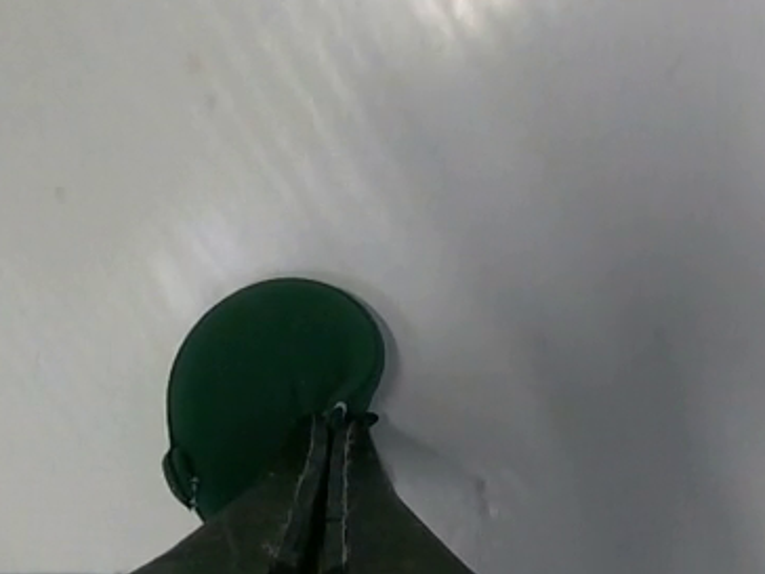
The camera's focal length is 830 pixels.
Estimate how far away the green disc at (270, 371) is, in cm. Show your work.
Actual span ≈ 4.2 cm
Edges: (171, 440), (364, 308)
Span in the image = √((364 − 171)² + (440 − 308)²) = 234 px
Distance = focal length × actual span / span in the image = 830 × 4.2 / 234 = 14.9 cm
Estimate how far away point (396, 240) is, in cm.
14.1
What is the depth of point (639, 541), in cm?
14.8
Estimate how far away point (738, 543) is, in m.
0.145
